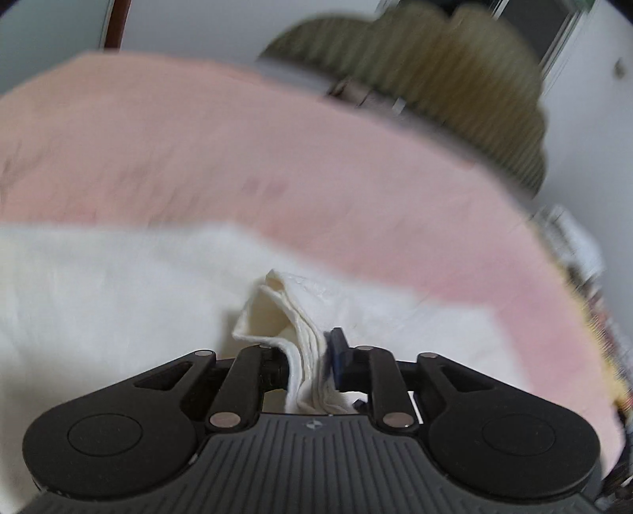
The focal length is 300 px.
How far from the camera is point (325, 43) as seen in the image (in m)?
1.02

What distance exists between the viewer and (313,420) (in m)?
0.06

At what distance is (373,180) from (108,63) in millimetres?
529

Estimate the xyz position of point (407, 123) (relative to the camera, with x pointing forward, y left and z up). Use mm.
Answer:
(1050, -385, 567)

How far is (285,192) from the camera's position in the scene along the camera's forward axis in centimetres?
28.7

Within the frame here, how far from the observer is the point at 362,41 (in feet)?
3.32

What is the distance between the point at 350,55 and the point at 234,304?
1319 millimetres

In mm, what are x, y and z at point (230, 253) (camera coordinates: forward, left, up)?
(183, 52, 7)

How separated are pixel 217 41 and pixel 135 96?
1.09m

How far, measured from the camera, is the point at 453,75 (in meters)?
1.08

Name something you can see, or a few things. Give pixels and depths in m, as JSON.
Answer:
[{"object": "white pants", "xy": [99, 308], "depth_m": 0.128}, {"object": "pink bed cover", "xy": [277, 158], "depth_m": 0.325}, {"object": "olive ribbed cushion", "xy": [455, 87], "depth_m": 1.120}]

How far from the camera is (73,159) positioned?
19.0cm

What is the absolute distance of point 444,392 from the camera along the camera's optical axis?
0.07 m

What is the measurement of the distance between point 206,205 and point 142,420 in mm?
200

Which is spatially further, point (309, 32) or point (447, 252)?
point (309, 32)

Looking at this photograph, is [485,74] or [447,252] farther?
[485,74]

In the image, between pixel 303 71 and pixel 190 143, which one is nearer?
pixel 190 143

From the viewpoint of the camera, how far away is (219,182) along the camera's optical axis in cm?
25.5
